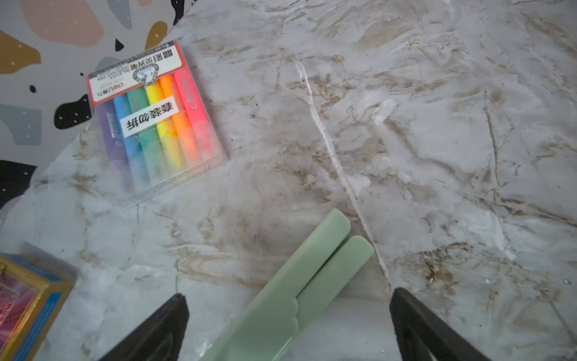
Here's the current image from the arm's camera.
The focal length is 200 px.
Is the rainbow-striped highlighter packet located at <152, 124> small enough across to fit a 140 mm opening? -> Yes
